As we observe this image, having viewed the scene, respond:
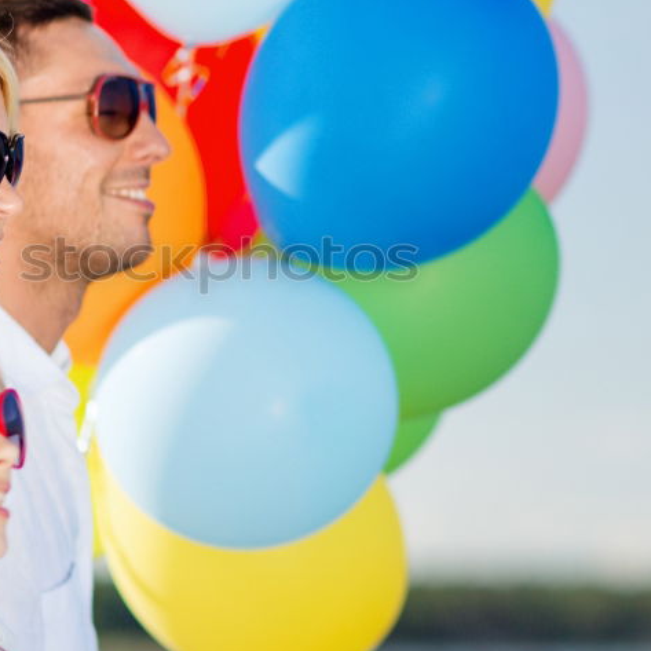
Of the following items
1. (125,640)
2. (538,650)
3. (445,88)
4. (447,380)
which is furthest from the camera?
(538,650)

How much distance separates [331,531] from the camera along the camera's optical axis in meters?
3.25

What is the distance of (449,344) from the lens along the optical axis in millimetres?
3361

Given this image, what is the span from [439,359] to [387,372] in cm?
35

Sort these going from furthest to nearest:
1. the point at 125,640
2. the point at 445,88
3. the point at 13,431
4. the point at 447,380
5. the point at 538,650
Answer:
the point at 538,650, the point at 125,640, the point at 447,380, the point at 445,88, the point at 13,431

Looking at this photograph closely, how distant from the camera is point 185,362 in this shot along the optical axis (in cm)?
292

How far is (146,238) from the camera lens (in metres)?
3.01

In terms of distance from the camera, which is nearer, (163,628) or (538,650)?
(163,628)

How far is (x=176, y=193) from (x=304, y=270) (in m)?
0.28

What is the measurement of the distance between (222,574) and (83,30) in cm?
99

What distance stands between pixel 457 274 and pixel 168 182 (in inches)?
22.8

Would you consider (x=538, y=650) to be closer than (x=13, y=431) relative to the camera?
No

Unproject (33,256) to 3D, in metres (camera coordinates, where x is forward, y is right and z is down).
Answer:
(2.92, -0.49, -0.11)

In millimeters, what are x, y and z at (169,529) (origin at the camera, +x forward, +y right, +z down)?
(3029, -267, 350)

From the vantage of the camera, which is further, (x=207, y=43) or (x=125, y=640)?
(x=125, y=640)

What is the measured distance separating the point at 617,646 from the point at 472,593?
688cm

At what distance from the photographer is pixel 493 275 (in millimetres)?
3363

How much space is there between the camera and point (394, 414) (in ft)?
10.1

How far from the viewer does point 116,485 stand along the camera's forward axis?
309cm

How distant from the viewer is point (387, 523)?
3.43 metres

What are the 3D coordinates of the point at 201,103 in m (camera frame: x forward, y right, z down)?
(3.41, -0.24, -0.43)

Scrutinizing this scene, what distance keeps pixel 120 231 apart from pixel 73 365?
57cm

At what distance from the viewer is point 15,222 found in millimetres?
2894
